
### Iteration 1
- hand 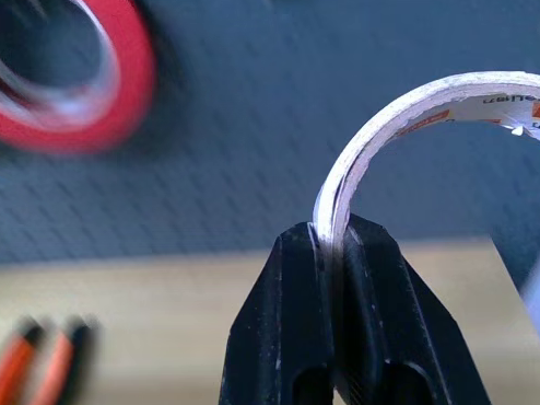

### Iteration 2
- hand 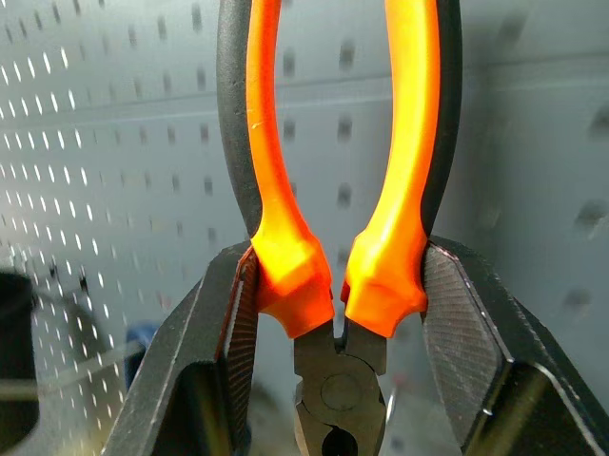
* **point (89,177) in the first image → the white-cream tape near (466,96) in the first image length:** 30.1 cm
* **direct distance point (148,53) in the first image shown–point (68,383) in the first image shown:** 23.0 cm
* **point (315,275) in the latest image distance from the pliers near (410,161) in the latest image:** 3.2 cm
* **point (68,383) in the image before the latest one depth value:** 30.2 cm
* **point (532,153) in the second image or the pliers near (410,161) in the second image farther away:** point (532,153) in the second image
